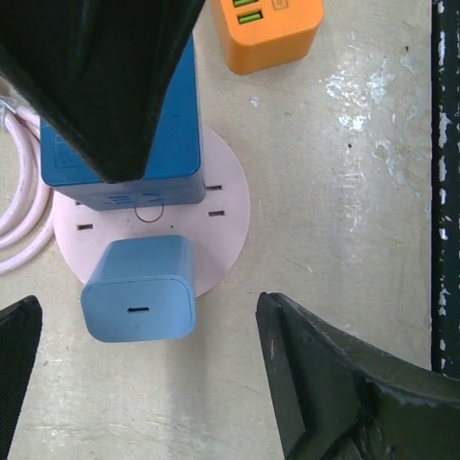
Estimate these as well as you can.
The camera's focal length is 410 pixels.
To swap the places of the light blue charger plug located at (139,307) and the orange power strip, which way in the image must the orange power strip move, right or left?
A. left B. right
A
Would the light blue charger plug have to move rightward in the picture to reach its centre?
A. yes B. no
A
